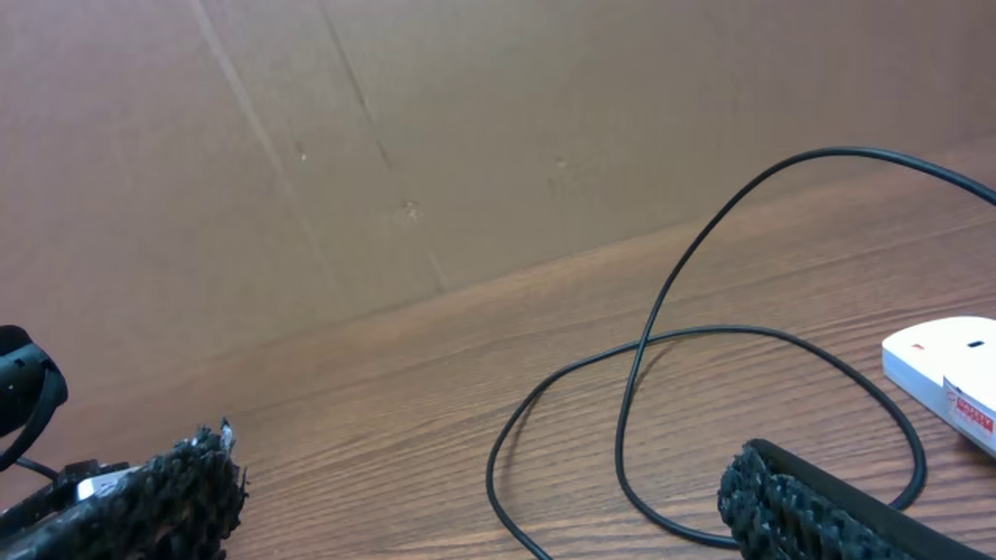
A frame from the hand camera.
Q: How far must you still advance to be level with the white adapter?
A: 16.6 cm
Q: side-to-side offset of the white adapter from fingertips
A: 24.7 cm to the right
